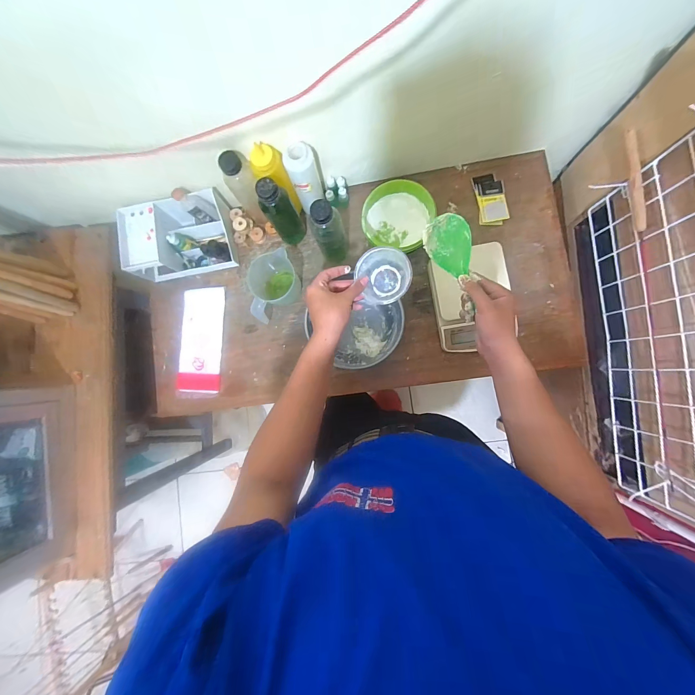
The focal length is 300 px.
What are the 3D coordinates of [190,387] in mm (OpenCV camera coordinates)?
(-374, 95, 715)

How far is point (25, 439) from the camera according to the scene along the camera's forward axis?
1.978ft

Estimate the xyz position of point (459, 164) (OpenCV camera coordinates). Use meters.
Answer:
(0.262, -0.428, 0.702)

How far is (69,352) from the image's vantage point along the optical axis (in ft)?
2.205

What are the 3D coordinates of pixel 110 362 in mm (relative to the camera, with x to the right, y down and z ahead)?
(-538, 34, 682)

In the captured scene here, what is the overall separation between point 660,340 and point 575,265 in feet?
0.956

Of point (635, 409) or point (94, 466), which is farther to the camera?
point (94, 466)

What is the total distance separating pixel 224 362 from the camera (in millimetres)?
730

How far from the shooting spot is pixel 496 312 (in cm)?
45.4

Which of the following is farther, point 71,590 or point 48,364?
point 71,590

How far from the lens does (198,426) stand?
43.99 inches

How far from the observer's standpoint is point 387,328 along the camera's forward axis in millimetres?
692

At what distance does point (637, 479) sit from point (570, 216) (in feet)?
1.987

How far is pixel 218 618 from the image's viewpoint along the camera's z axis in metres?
0.189

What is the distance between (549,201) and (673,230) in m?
0.242

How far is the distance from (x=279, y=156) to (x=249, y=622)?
2.191 feet

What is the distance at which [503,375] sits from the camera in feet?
1.517

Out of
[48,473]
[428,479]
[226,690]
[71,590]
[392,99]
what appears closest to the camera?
[226,690]

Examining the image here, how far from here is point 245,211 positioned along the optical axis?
2.336ft

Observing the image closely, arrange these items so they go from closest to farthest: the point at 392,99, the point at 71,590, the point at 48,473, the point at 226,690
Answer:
the point at 226,690, the point at 392,99, the point at 48,473, the point at 71,590

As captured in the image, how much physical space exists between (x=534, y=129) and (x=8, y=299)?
1154mm

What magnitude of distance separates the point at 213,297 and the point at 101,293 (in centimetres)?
23.5
